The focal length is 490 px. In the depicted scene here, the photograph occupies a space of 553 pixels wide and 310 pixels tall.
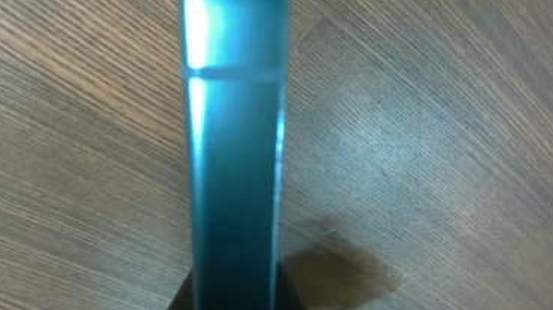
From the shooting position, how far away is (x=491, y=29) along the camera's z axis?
0.268m

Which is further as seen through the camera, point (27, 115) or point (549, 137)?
point (549, 137)

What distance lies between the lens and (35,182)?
0.752ft

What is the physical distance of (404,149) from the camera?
292mm

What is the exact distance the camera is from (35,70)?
7.98 inches

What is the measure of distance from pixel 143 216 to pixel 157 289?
5.5cm

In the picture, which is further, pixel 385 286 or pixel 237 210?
pixel 385 286

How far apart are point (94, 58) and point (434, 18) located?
172 millimetres

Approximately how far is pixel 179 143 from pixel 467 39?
165 mm

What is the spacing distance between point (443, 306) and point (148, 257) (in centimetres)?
23.3

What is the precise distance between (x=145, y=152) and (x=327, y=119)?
9.8cm

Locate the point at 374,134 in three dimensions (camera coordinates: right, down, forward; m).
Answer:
(0.055, -0.012, 0.280)

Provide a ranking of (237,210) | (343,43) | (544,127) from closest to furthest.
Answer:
1. (237,210)
2. (343,43)
3. (544,127)

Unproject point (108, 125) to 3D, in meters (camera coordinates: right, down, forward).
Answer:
(-0.081, -0.014, 0.226)

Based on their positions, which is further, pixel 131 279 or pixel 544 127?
pixel 544 127

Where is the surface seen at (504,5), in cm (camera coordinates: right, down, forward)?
(12.2, -8.1, 26.3)

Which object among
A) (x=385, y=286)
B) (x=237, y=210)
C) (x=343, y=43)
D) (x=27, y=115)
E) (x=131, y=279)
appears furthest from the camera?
(x=385, y=286)

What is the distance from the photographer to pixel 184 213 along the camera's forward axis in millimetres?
266

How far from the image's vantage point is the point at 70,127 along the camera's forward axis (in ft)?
0.725

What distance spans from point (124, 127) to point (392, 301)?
0.237 m

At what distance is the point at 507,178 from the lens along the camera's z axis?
333 millimetres

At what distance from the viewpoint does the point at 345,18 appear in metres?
0.237

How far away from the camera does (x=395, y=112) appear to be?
277mm
